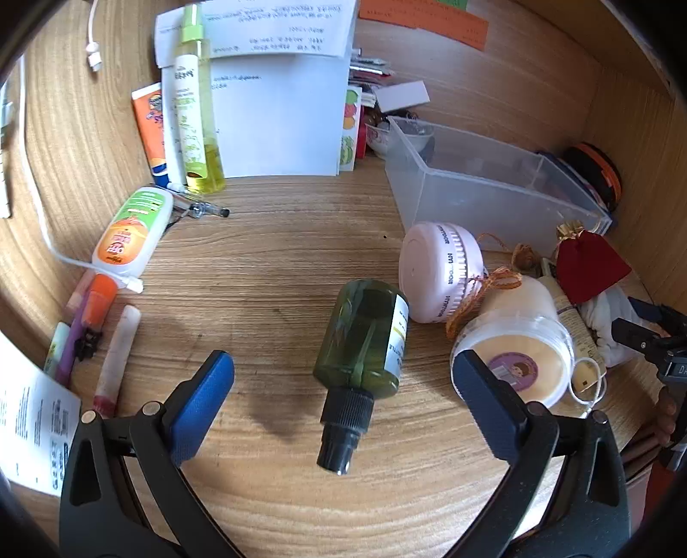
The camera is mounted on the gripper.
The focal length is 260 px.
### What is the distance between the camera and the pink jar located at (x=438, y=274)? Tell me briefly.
Approximately 0.132 metres.

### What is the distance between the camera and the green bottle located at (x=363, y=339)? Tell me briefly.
Approximately 0.103 metres.

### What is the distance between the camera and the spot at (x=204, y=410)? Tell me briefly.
Approximately 0.073 metres.

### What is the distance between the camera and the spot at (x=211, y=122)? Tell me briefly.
Approximately 0.216 metres.

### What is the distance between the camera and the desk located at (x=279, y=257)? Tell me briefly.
Approximately 0.202 metres.

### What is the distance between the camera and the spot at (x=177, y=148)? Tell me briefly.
Approximately 0.229 metres.

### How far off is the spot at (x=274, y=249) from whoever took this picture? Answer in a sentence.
I'd say 0.207 metres.

